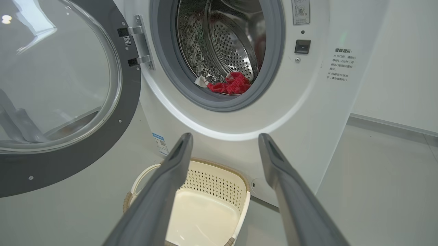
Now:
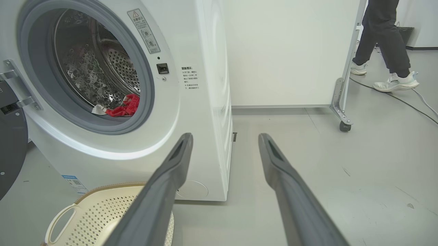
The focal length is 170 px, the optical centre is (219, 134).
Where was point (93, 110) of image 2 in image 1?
[196, 81]
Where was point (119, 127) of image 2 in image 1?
[220, 104]
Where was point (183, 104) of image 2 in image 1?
[310, 96]
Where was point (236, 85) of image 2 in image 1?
hidden
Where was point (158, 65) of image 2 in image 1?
[298, 41]
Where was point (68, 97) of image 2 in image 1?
[178, 63]
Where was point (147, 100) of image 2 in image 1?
[264, 82]
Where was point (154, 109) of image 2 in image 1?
[267, 93]
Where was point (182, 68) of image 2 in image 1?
[335, 50]
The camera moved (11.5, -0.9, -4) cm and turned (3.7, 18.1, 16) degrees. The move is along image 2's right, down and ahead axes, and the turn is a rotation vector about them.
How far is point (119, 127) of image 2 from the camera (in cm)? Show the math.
Match in image 1: (220, 104)
Lens distortion: small
Without the rotation = (220, 104) rotated by (-3.7, -18.1, -16) degrees = (158, 122)
Disparity in x = 158 − 119 = 39 px
Pixels from centre = 158 − 219 = -61 px
Depth = (focal length × move right − pixels from centre × move ahead) / disparity = (170 × 11.5 − (-61) × (-4)) / 39 = (1955 − 244) / 39 = 1711 / 39 = 43.9 cm
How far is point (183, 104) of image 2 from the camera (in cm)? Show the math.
Match in image 1: (310, 96)
Lens distortion: small
Without the rotation = (310, 96) rotated by (-3.7, -18.1, -16) degrees = (238, 96)
Disparity in x = 238 − 183 = 55 px
Pixels from centre = 238 − 219 = 19 px
Depth = (focal length × move right − pixels from centre × move ahead) / disparity = (170 × 11.5 − 19 × (-4)) / 55 = (1955 − (-76)) / 55 = 2031 / 55 = 36.9 cm
